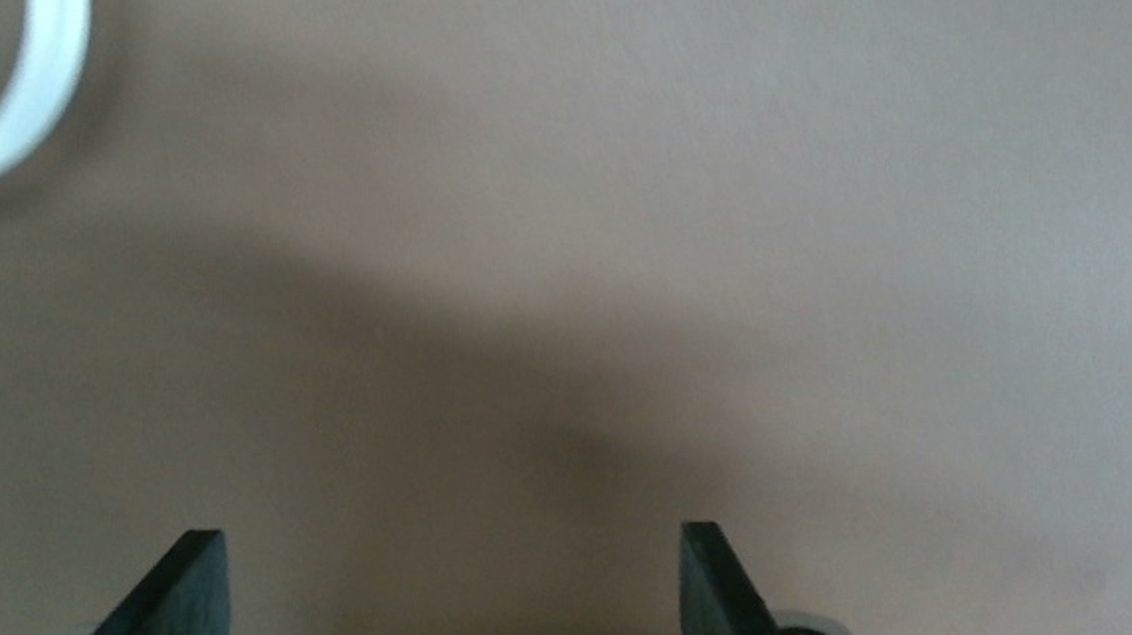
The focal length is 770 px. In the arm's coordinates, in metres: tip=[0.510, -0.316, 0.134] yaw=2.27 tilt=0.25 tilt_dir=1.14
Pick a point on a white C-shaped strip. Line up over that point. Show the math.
White C-shaped strip: at (26, 115)
Where the gripper would land: (438, 302)
Offset right in the image ≈ -0.130 m
Offset up in the image ≈ 0.078 m
Image right, in the arm's axes = (cos(yaw), sin(yaw)) = (cos(2.27), sin(2.27)) = (-0.644, 0.765)
Image up, in the arm's axes = (-sin(yaw), cos(yaw)) = (-0.765, -0.644)
Move = offset right × image right + offset up × image up = -0.130 × (-0.644, 0.765) + 0.078 × (-0.765, -0.644) = (0.024, -0.150) m
Goal = tip + move = (0.510, -0.316) + (0.024, -0.150) = (0.534, -0.466) m
Length of the move = √(0.024² + (-0.150)²) = 0.152 m
Lined up already (within 0.02 m)? 0.152 ≥ 0.02, so no
